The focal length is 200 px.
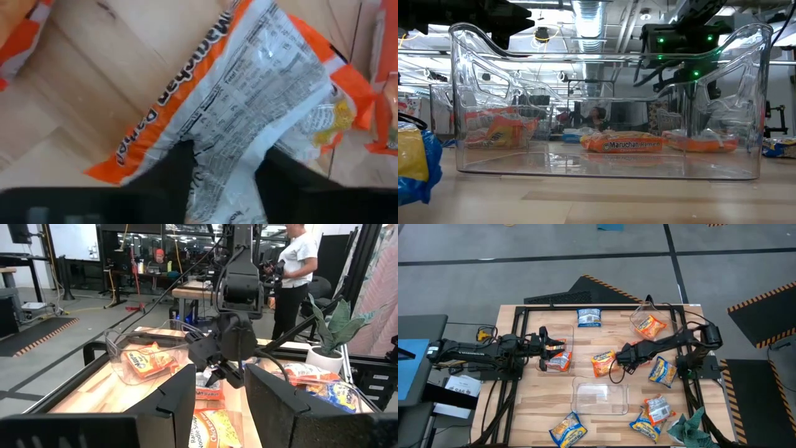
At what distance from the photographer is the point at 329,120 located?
0.102 metres

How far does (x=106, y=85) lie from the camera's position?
9.0 centimetres

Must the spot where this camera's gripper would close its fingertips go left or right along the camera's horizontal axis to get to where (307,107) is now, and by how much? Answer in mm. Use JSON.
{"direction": "right", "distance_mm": 34}

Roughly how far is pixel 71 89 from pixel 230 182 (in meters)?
0.081

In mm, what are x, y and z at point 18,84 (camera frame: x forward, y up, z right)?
(79, 12, -73)

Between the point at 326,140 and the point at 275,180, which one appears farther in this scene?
the point at 326,140

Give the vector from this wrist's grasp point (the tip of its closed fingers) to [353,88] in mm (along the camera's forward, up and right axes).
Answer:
(6, 33, 76)

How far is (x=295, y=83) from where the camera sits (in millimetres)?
83

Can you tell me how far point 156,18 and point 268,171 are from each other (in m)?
0.079

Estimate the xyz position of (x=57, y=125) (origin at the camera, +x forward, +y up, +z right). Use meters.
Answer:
(0.087, -0.005, -0.062)

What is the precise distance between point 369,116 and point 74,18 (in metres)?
0.166

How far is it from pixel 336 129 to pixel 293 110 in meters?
0.041

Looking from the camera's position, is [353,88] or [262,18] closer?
[262,18]

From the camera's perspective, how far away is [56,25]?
0.260 ft

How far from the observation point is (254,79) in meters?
0.081

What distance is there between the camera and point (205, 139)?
0.285 feet

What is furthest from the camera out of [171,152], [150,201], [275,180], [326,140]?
[326,140]

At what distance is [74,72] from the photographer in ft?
0.277

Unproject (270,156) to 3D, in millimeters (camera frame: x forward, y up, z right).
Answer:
(78, -17, 26)

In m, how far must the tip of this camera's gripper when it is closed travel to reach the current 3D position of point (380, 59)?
0.108

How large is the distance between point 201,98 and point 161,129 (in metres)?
0.021

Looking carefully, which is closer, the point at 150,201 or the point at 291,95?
the point at 150,201

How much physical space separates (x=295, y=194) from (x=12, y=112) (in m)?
0.107

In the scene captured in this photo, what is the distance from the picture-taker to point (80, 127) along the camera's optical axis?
9.0cm

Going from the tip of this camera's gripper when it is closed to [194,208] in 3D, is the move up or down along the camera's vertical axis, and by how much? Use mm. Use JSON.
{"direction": "down", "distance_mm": 24}

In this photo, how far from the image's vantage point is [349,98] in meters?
0.110

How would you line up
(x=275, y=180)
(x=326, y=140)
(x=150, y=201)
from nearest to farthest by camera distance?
(x=150, y=201) → (x=275, y=180) → (x=326, y=140)
